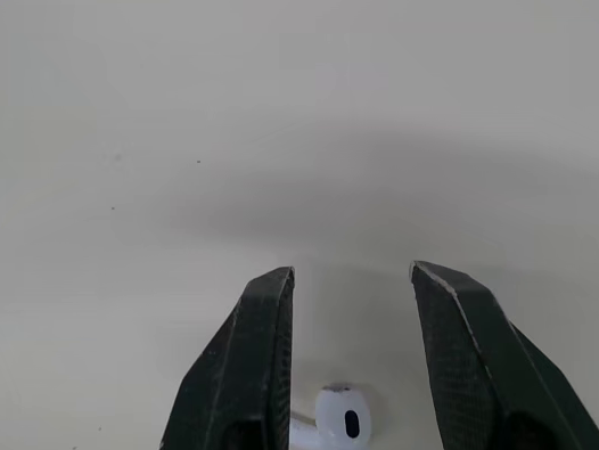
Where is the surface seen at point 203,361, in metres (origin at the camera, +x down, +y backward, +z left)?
(0.021, -0.068, 0.015)

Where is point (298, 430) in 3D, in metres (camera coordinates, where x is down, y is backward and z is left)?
(0.052, -0.110, 0.000)

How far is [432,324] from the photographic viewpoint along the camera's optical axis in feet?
0.279

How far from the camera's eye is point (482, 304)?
7.1 cm

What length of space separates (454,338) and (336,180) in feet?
0.243

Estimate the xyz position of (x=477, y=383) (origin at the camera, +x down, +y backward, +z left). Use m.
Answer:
(0.023, -0.063, -0.026)

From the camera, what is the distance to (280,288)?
3.17 inches

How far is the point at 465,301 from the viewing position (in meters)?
0.072

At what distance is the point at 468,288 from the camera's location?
2.98 inches

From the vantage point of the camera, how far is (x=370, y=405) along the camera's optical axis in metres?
0.108

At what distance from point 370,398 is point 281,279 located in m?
0.045

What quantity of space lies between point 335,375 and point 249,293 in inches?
1.78

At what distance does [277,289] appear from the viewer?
8.0 centimetres

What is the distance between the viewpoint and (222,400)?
6.2cm

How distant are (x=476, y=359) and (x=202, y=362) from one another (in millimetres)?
41

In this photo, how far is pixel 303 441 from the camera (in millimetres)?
110
